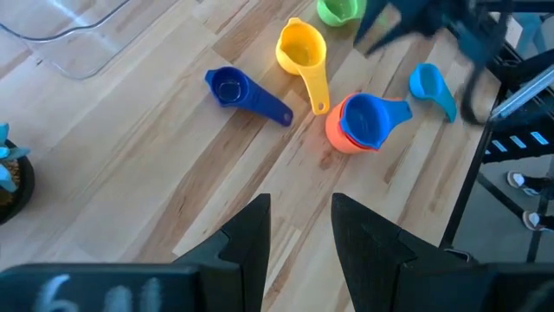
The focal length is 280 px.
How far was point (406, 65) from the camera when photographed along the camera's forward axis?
52.2cm

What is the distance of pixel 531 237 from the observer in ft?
5.657

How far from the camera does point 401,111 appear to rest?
419mm

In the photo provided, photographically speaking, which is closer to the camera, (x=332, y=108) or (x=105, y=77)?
(x=105, y=77)

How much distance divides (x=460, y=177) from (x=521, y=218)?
171.6cm

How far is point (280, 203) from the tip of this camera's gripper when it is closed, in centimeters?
28.9

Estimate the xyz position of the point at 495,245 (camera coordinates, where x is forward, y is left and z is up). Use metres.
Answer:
(1.612, -1.261, -0.505)

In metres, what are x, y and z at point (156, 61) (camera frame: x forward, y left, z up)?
(0.371, 0.163, 0.129)

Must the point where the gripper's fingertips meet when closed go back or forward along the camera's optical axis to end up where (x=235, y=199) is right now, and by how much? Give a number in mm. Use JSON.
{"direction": "forward", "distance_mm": 266}

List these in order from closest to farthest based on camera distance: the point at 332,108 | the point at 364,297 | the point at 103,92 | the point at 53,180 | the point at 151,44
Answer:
the point at 364,297, the point at 53,180, the point at 103,92, the point at 151,44, the point at 332,108

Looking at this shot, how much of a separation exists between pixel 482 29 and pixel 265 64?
10.70 inches

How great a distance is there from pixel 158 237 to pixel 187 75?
21.4 cm

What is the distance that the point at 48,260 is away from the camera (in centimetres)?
29.8

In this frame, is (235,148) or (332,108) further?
(332,108)

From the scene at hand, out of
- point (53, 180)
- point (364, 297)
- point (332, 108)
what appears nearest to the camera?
point (364, 297)

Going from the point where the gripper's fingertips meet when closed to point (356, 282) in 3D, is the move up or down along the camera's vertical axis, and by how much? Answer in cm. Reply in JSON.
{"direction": "down", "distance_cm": 1.7}

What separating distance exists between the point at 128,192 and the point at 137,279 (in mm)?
341

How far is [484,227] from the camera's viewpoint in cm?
160.6

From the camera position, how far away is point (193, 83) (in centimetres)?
38.3

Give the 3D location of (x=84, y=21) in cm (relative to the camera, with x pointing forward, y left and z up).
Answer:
(35.0, 24.5, 17.3)

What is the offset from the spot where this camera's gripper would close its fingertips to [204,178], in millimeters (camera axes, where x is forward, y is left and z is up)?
(257, 107, -7)

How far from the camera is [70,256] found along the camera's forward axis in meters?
0.305

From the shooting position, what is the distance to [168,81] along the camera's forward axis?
1.221 ft

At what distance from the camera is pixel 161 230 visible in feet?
1.112

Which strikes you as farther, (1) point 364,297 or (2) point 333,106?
(2) point 333,106

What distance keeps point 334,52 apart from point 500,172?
184.0 centimetres

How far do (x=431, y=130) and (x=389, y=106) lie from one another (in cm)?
16.3
